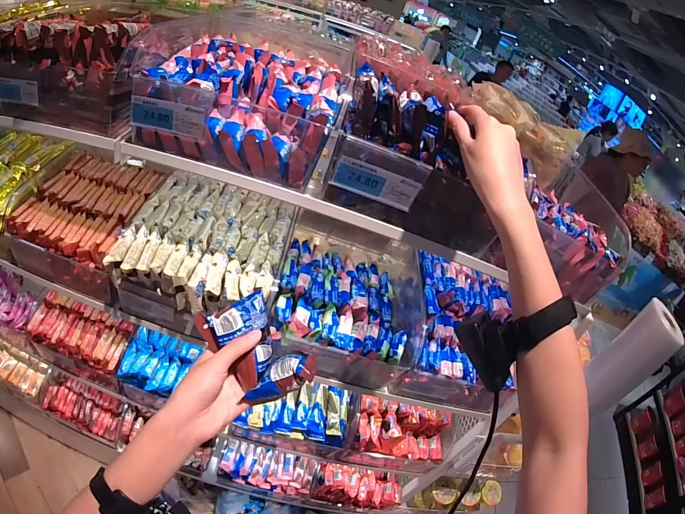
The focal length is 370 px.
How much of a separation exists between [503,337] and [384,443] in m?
0.569

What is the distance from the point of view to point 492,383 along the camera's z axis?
300 mm

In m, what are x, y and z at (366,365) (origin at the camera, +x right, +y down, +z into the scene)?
(0.041, 0.174, 0.578)

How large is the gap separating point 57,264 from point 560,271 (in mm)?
807

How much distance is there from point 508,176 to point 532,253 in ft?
0.236

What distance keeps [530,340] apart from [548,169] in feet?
1.896

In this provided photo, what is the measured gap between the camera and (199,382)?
11.63 inches

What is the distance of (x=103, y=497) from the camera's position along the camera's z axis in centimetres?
22.6

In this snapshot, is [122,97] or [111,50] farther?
[122,97]

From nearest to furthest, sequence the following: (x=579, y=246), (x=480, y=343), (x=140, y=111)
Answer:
(x=480, y=343)
(x=140, y=111)
(x=579, y=246)

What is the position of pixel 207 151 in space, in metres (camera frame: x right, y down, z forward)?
(-0.155, -0.125, 0.398)

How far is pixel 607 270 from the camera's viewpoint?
1.553ft

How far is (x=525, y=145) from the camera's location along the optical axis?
662 mm

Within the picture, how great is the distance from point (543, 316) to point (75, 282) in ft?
2.188

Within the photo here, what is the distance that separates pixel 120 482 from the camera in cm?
23.5

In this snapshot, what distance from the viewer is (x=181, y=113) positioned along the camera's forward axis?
360 mm

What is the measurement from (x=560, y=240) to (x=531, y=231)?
0.208 meters

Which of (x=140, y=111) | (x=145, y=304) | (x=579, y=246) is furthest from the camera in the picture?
(x=145, y=304)

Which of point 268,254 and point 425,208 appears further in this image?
point 268,254

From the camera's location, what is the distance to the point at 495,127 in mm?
313

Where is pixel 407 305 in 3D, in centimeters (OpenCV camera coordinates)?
(13.4, 9.8, 74.7)

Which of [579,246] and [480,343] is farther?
[579,246]

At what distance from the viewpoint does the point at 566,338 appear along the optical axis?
0.861 ft
